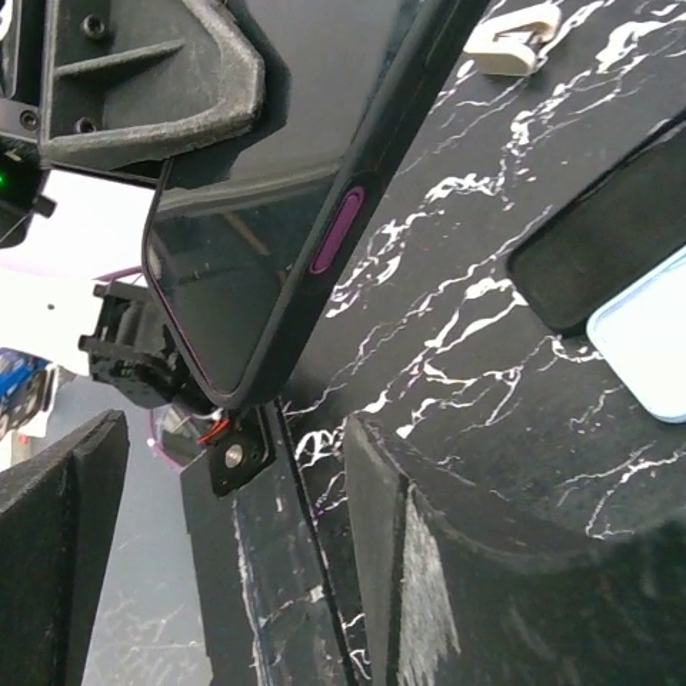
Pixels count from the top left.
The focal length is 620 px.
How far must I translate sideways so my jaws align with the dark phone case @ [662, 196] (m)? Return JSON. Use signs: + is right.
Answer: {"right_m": 0.236}
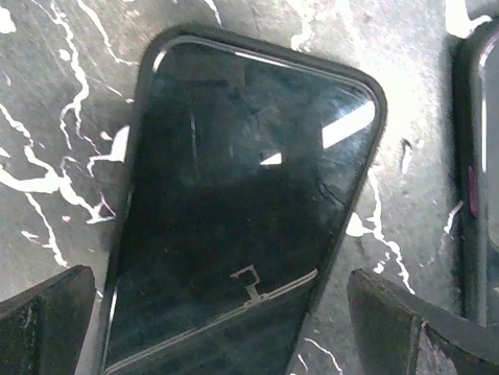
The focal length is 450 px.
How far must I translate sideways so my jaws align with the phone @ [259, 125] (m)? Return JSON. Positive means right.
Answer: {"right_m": 0.014}
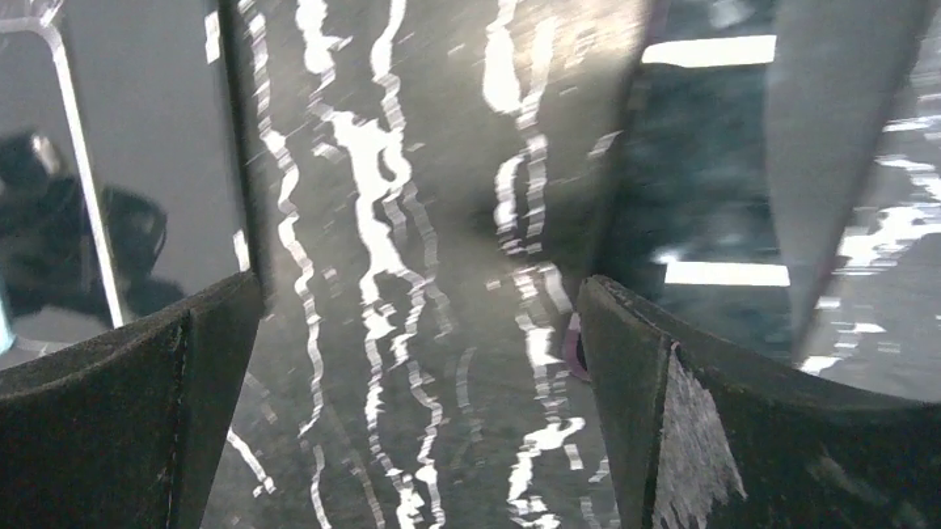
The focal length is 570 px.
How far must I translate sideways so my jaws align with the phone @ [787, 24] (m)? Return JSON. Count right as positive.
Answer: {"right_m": 0.107}
